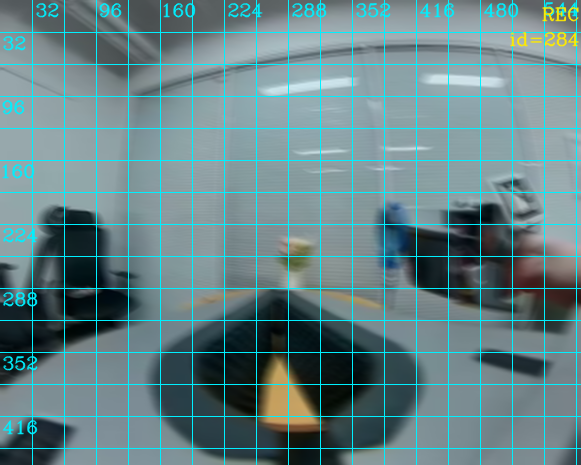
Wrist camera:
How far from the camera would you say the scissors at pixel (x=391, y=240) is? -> about 24.2 centimetres
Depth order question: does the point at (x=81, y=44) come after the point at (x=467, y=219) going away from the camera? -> yes
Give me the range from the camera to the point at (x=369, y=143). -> about 128.4 centimetres
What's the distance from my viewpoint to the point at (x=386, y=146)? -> about 126.1 centimetres
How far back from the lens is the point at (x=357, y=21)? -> about 118.4 centimetres
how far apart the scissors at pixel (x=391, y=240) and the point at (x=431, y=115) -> about 143.3 centimetres
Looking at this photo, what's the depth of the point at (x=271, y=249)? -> about 146.8 centimetres
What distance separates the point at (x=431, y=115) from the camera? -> about 118.1 centimetres
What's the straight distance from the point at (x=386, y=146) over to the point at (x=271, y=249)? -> about 98.0 centimetres
